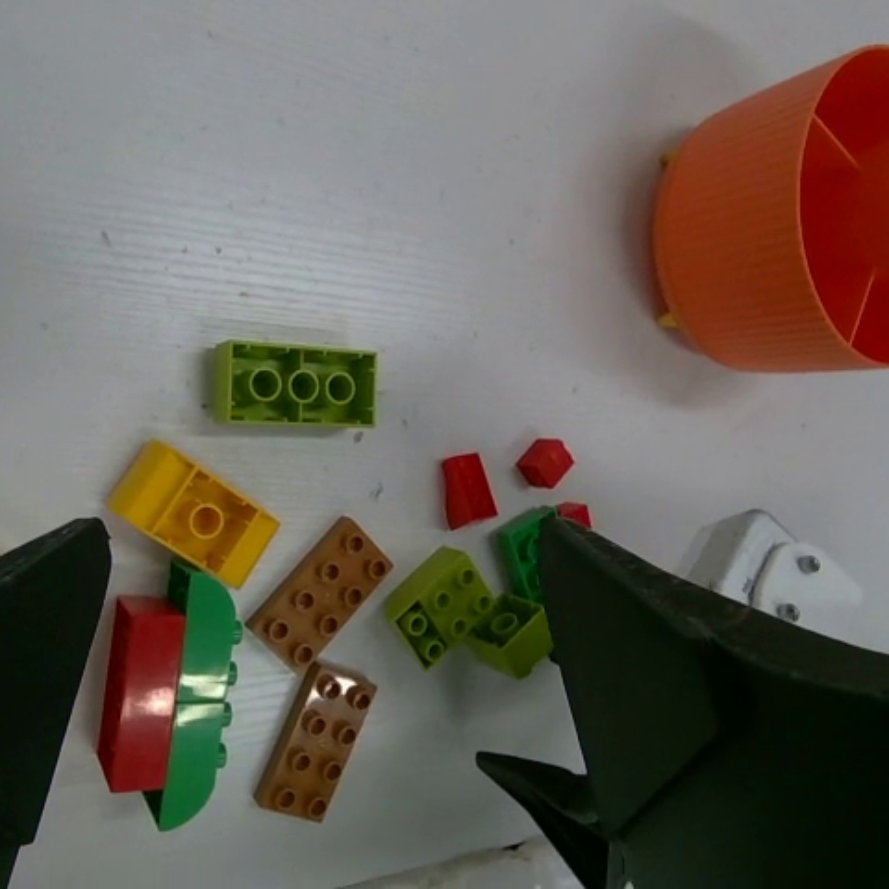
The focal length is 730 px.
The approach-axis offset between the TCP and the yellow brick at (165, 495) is 3.0 inches.
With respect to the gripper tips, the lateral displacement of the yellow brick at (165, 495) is 2.4 inches left.
